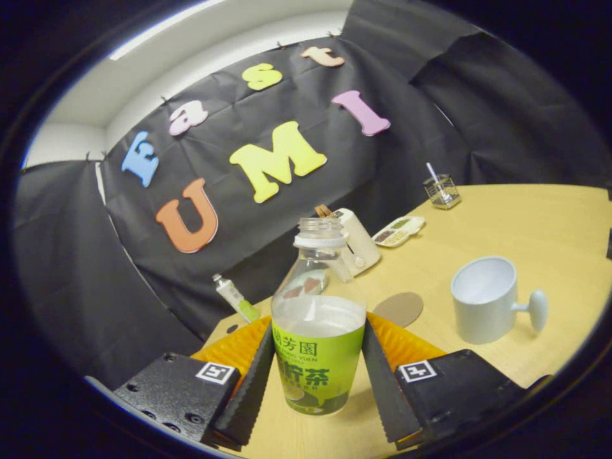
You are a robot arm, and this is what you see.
What is the direct line distance between pixel column 308, row 250 and the bottle at column 317, row 345, in cm? Return JSON.
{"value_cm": 6.6}
Compute the depth of the bottle at column 317, row 345 in camera coordinates. Use cm. Return JSON.
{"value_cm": 9.8}
Say the depth of pixel column 303, row 273. Use cm. Return JSON.
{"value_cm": 12.2}
Identify the one closer to the camera: pixel column 459, row 201 or pixel column 337, row 188. Return JSON.
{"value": "pixel column 459, row 201"}
Which has more distance from the camera: pixel column 192, row 338 or pixel column 308, row 250? Return JSON.
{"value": "pixel column 192, row 338"}
What distance separates pixel column 233, row 130 from the camera, in cm? Return JSON.
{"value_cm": 80.0}
Is pixel column 296, row 127 nearer than 100 centimeters to the camera or not? Return JSON.
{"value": true}
